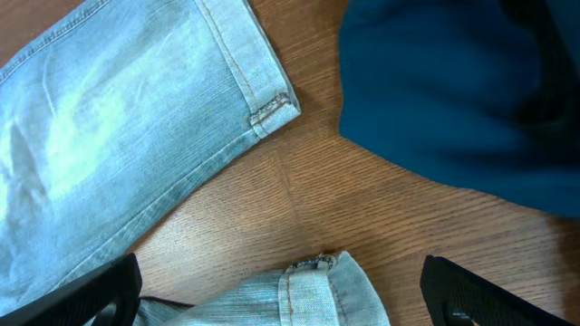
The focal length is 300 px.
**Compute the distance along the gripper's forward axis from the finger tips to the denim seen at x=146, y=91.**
185 millimetres.

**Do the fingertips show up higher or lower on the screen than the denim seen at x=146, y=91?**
Lower.

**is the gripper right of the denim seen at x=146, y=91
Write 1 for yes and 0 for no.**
1

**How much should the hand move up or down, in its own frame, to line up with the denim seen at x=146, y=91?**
22 millimetres up.

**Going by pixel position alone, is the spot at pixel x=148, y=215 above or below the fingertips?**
Above.

